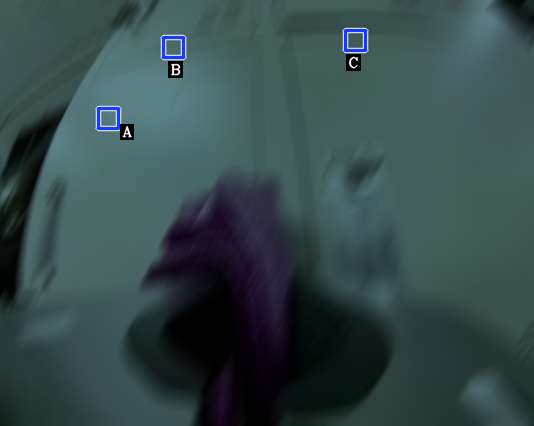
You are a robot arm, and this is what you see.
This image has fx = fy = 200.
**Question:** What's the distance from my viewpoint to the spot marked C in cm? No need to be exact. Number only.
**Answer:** 16

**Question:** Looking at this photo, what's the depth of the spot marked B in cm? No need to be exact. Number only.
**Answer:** 19

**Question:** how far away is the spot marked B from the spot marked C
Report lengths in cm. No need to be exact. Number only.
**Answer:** 23

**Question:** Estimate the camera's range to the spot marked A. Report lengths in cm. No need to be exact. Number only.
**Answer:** 18

